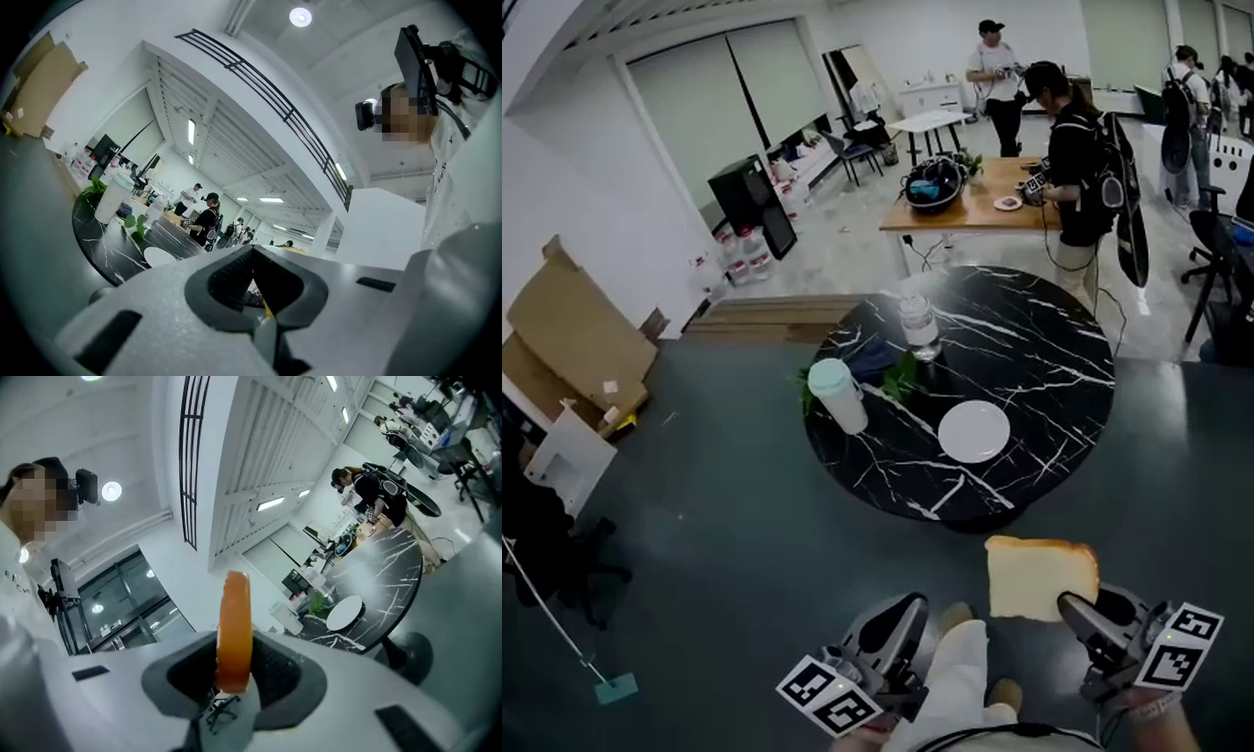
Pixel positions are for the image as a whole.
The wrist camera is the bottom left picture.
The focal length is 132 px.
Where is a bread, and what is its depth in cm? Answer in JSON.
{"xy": [235, 615], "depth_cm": 8.8}
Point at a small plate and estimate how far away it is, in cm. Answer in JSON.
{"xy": [345, 613], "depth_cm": 37.1}
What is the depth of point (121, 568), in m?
3.464
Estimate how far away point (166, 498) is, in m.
3.679
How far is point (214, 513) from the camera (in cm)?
213.6
